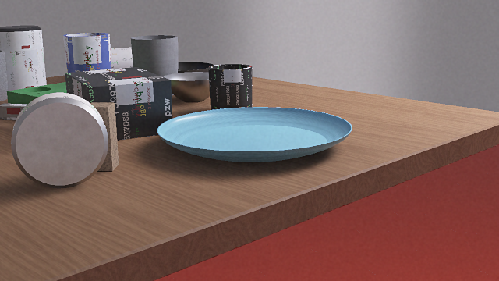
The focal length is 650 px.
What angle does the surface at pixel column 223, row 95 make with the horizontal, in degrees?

89 deg

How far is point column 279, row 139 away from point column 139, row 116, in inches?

7 inches

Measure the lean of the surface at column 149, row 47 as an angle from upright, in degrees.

1 deg

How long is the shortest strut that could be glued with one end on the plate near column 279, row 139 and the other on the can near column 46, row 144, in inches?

3 inches

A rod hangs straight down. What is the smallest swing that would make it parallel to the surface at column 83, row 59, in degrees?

2 deg

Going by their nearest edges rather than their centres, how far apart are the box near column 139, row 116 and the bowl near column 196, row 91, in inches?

3 inches

